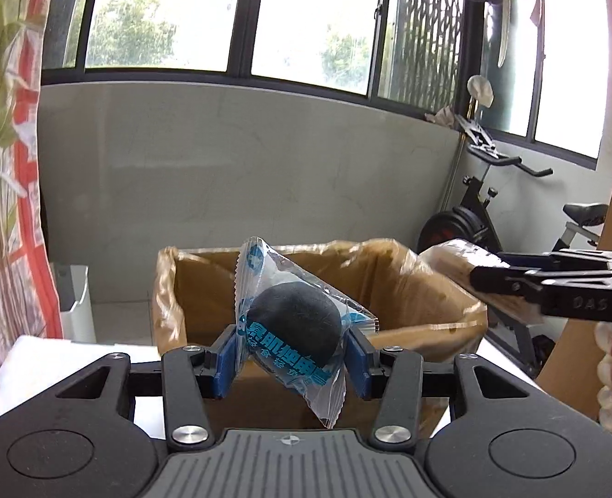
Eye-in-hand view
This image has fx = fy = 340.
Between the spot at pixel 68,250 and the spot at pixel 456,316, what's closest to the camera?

spot at pixel 456,316

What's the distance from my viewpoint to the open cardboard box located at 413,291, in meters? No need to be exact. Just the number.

0.40

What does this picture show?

A gripper holds a clear wrapped packet with a dark round item inside, in front of an open brown box in a room with windows and an exercise bike.

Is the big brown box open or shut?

Open

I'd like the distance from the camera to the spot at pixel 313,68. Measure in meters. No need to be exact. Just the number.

1.58

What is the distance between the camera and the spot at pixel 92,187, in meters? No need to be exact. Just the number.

1.21

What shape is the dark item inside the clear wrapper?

Round

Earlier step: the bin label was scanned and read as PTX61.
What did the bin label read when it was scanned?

PTX61

